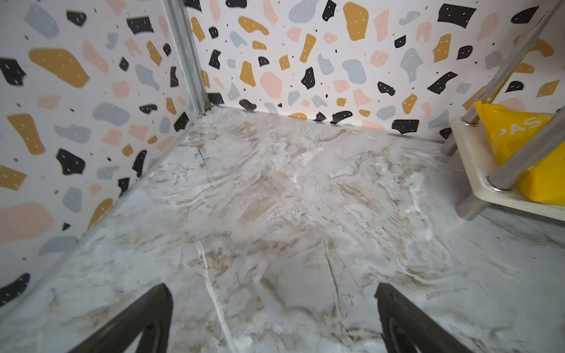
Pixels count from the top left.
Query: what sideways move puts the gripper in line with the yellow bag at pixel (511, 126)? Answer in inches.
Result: Close to 13.0 in to the right.
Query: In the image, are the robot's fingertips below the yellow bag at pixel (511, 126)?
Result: Yes.
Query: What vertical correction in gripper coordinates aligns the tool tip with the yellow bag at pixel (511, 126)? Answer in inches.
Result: Move 1.3 in up.
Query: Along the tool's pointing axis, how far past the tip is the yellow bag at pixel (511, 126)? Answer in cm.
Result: 21.8 cm from the fingertips.
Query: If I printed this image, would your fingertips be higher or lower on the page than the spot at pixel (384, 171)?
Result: In the image, the fingertips appear lower than the spot at pixel (384, 171).
